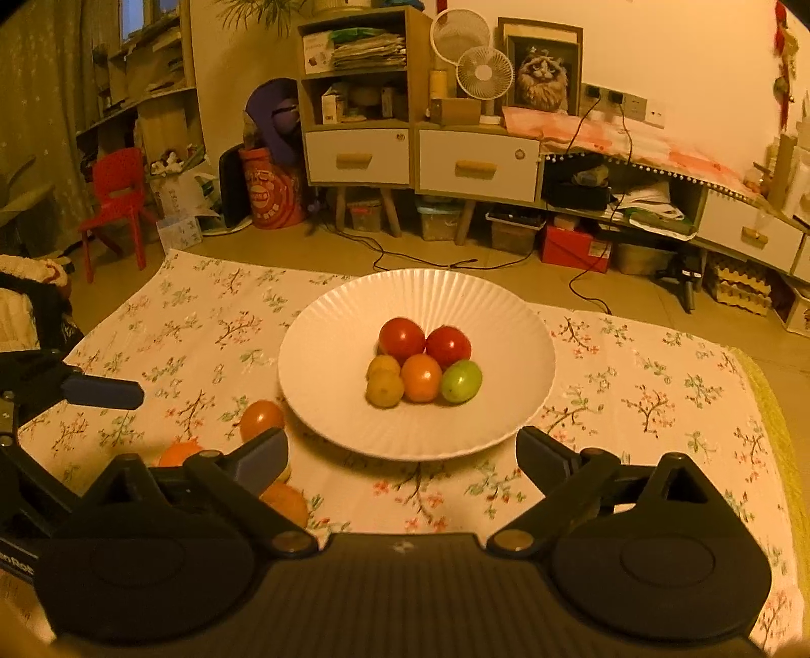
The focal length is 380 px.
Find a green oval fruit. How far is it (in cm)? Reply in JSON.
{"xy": [462, 380], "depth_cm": 25.6}
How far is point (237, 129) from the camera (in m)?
1.408
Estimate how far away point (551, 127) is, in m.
0.888
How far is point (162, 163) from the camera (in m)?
1.273
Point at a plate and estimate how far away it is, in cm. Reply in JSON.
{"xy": [330, 343], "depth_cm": 30.7}
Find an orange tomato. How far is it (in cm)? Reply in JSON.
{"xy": [420, 373], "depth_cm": 26.8}
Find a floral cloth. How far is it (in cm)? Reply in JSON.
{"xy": [642, 392], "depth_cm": 27.4}
